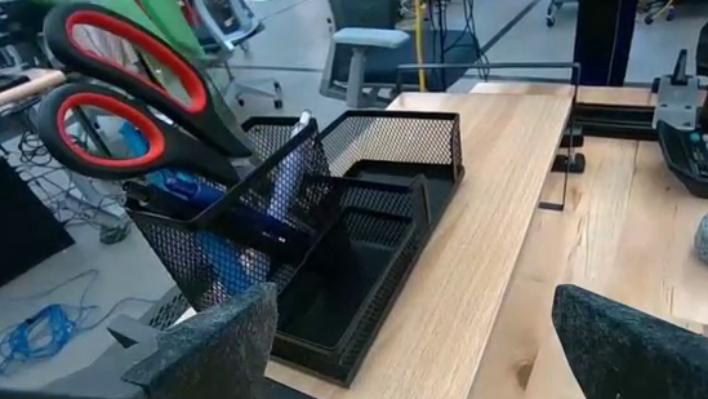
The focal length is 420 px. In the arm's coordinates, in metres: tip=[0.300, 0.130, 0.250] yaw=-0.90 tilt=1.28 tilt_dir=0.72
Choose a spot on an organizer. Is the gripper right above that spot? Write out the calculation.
Organizer: pixel (328, 240)
Spot straight below the gripper: below the picture
Gap right in the picture ≈ -0.060 m
Gap up in the picture ≈ 0.141 m
Picture right, in the arm's axes = (cos(yaw), sin(yaw)) = (cos(-0.90), sin(-0.90)) = (0.622, -0.783)
Picture up, in the arm's axes = (-sin(yaw), cos(yaw)) = (0.783, 0.622)
Move = gap right × picture right + gap up × picture up = -0.060 × (0.622, -0.783) + 0.141 × (0.783, 0.622) = (0.073, 0.135) m
New position = tip + move = (0.300, 0.130) + (0.073, 0.135) = (0.373, 0.265) m
Distance to move = √(0.073² + 0.135²) = 0.153 m
Lined up (within 0.02 m)? 0.153 ≥ 0.02, so no
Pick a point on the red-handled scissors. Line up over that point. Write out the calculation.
Red-handled scissors: pixel (204, 154)
Spot straight below the gripper: below the picture
Gap right in the picture ≈ -0.099 m
Gap up in the picture ≈ 0.110 m
Picture right, in the arm's axes = (cos(yaw), sin(yaw)) = (cos(-0.90), sin(-0.90)) = (0.622, -0.783)
Picture up, in the arm's axes = (-sin(yaw), cos(yaw)) = (0.783, 0.622)
Move = gap right × picture right + gap up × picture up = -0.099 × (0.622, -0.783) + 0.110 × (0.783, 0.622) = (0.025, 0.146) m
New position = tip + move = (0.300, 0.130) + (0.025, 0.146) = (0.325, 0.276) m
Distance to move = √(0.025² + 0.146²) = 0.148 m
Already lined up (within 0.02 m)? 0.148 ≥ 0.02, so no
